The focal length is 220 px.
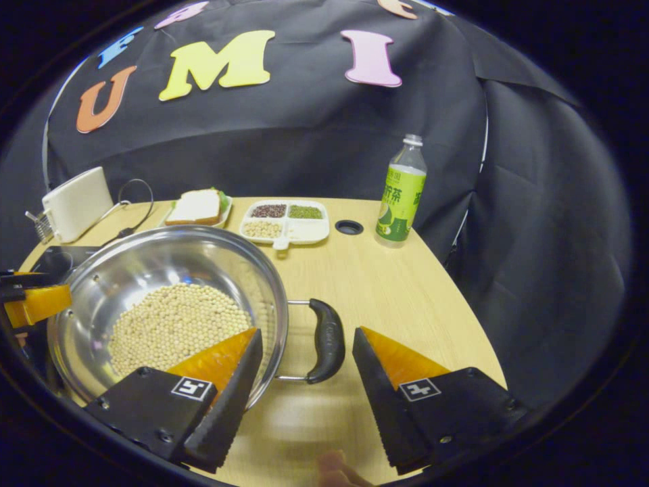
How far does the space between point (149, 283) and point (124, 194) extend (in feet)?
2.02

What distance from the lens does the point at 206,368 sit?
80mm

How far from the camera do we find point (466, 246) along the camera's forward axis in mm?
713

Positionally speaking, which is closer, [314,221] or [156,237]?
[156,237]

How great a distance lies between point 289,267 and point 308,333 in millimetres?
122

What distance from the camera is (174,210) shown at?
0.36 meters

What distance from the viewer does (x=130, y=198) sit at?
1.739 feet

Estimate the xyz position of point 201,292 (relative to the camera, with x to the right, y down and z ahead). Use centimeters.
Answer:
(-15.4, 7.0, 23.7)

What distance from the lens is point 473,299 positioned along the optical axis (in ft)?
2.13

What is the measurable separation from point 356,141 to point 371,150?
0.179 ft

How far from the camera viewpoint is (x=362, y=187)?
656 millimetres

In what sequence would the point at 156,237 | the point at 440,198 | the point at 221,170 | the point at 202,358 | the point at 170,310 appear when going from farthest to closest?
the point at 440,198
the point at 221,170
the point at 156,237
the point at 170,310
the point at 202,358

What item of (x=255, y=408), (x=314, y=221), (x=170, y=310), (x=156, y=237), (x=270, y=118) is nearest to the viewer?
(x=255, y=408)

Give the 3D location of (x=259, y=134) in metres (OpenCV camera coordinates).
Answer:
(-0.175, -0.352, 0.522)

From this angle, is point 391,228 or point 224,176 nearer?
point 391,228

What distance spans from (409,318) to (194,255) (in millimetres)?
288

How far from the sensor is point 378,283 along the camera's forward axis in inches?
11.49

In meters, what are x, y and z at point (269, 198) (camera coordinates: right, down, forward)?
(-0.133, -0.126, 0.508)

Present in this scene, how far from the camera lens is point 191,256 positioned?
9.66 inches

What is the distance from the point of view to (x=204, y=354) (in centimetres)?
9.3

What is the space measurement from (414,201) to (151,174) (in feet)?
2.47

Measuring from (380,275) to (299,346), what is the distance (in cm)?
16.5

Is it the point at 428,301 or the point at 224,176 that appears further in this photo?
the point at 224,176
